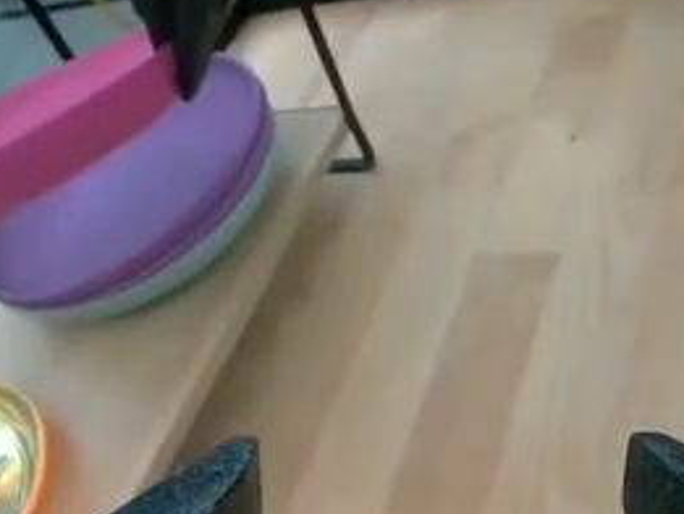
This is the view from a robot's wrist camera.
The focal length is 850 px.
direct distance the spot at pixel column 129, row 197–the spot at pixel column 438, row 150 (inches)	7.6
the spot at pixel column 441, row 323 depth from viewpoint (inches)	17.4
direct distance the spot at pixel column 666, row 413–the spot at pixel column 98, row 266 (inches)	11.6
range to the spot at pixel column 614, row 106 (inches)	20.1
